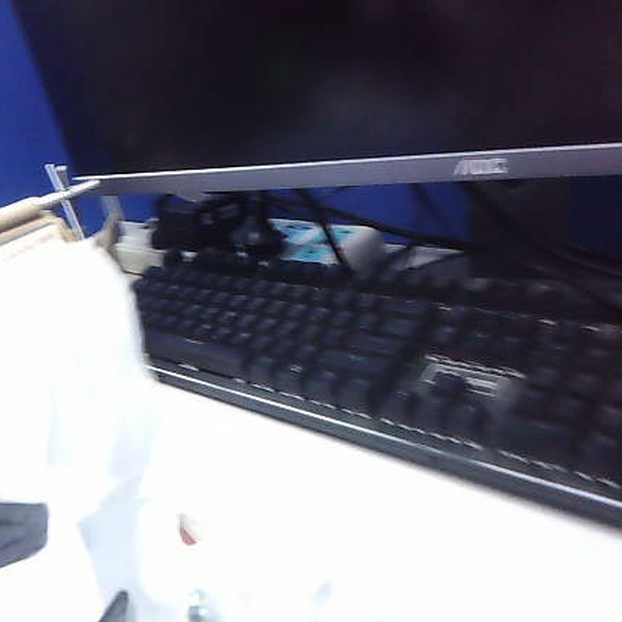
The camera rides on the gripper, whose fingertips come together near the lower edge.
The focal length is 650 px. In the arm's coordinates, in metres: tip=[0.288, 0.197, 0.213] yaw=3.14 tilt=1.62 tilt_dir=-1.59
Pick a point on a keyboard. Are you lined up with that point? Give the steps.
Keyboard: at (383, 375)
Where the gripper would land if it went straight down: below the image
Offset right in the image ≈ 0.070 m
Offset up in the image ≈ 0.259 m
Image right, in the arm's axes = (cos(yaw), sin(yaw)) = (cos(3.14), sin(3.14)) = (-1.000, 0.002)
Image up, in the arm's axes = (-sin(yaw), cos(yaw)) = (-0.002, -1.000)
Move = offset right × image right + offset up × image up = 0.070 × (-1.000, 0.002) + 0.259 × (-0.002, -1.000) = (-0.071, -0.259) m
Goal = tip + move = (0.288, 0.197) + (-0.071, -0.259) = (0.217, -0.062) m
Distance to move = √((-0.071)² + (-0.259)²) = 0.269 m
Lined up (within 0.02 m)? 0.269 ≥ 0.02, so no
